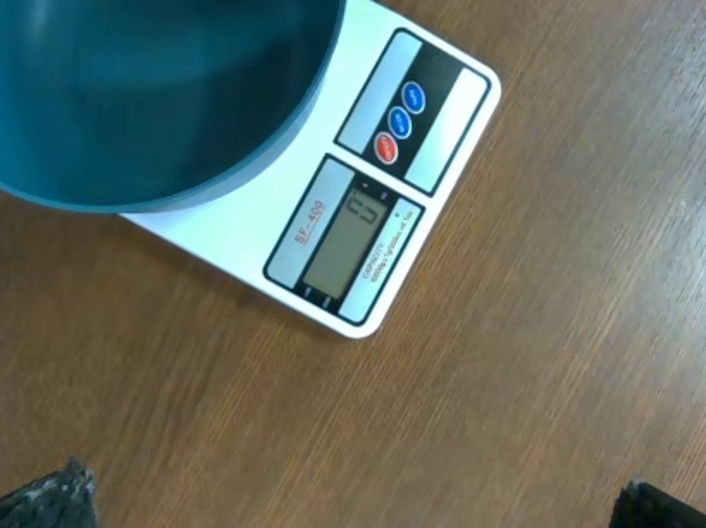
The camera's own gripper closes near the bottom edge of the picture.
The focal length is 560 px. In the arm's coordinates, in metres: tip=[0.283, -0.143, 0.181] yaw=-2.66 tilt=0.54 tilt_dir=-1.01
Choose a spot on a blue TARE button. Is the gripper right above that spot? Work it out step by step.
Blue TARE button: at (412, 92)
Spot straight below the gripper: (377, 407)
Offset right in the picture: about 0.017 m
Offset up in the picture: about 0.158 m
Picture right, in the arm's axes = (cos(yaw), sin(yaw)) = (cos(-2.66), sin(-2.66)) = (-0.886, -0.463)
Picture up, in the arm's axes = (-sin(yaw), cos(yaw)) = (0.463, -0.886)
Move = offset right * picture right + offset up * picture up = 0.017 * (-0.886, -0.463) + 0.158 * (0.463, -0.886) = (0.058, -0.148) m
New position = tip + move = (0.283, -0.143) + (0.058, -0.148) = (0.341, -0.291) m
Distance to move = sqrt(0.058^2 + (-0.148)^2) = 0.159 m
Lined up (within 0.02 m)? 0.159 >= 0.02, so no
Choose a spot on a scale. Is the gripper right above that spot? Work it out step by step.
Scale: at (315, 222)
Spot straight below the gripper: (377, 407)
Offset right in the picture: about -0.030 m
Offset up in the picture: about 0.091 m
Picture right, in the arm's axes = (cos(yaw), sin(yaw)) = (cos(-2.66), sin(-2.66)) = (-0.886, -0.463)
Picture up, in the arm's axes = (-sin(yaw), cos(yaw)) = (0.463, -0.886)
Move = offset right * picture right + offset up * picture up = -0.030 * (-0.886, -0.463) + 0.091 * (0.463, -0.886) = (0.069, -0.067) m
New position = tip + move = (0.283, -0.143) + (0.069, -0.067) = (0.352, -0.210) m
Distance to move = sqrt(0.069^2 + (-0.067)^2) = 0.096 m
Lined up (within 0.02 m)? 0.096 >= 0.02, so no
